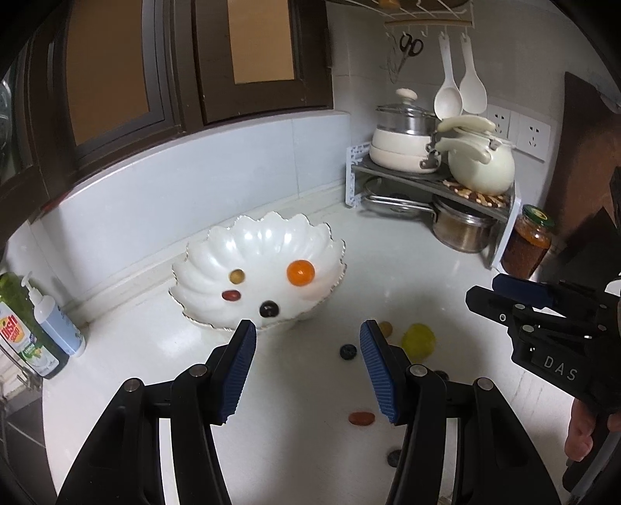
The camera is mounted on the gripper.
If a hand at the photo's centre retreats from the yellow-green fruit at column 417, row 342, does it go left or right?
Left.
With the camera turned upside down around its lens axis, which side of the yellow-green fruit at column 417, row 342 would the small orange fruit at column 300, row 270 be on, left or right?
Right.
